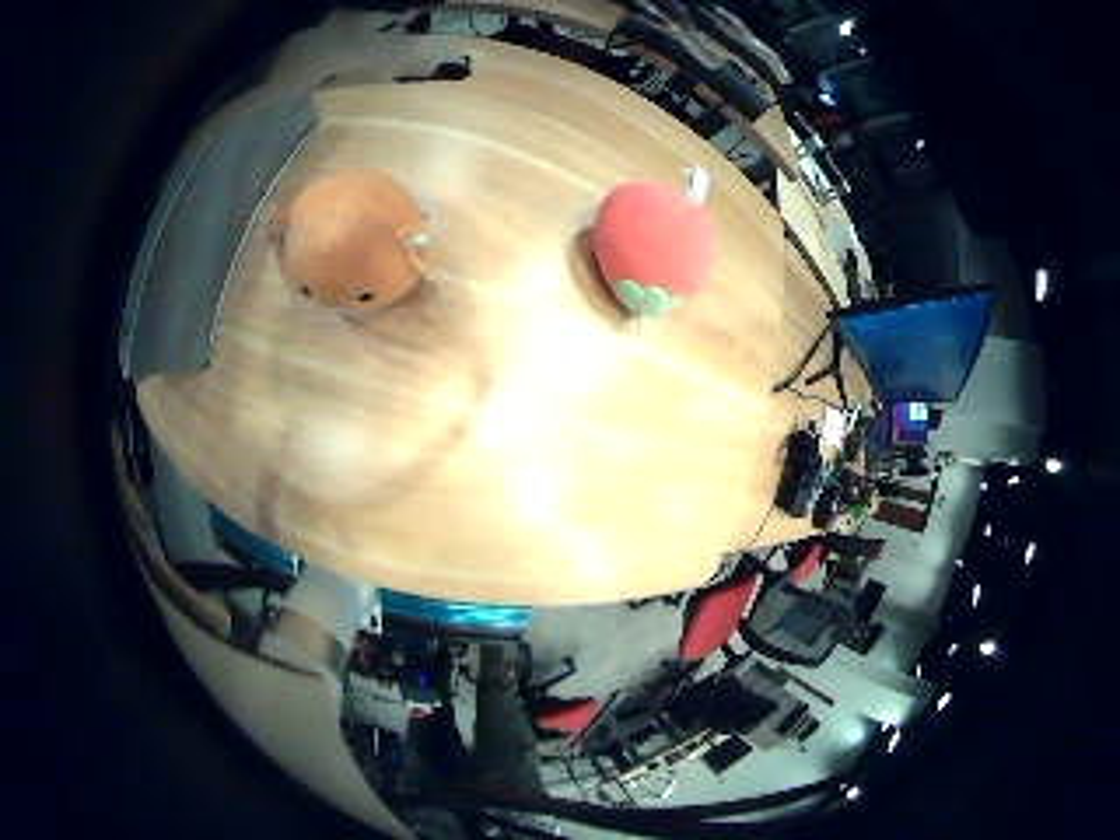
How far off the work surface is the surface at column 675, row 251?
9 centimeters.
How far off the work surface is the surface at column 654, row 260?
8 centimeters.
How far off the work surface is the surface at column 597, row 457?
0 centimeters.
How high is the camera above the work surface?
25 centimeters.
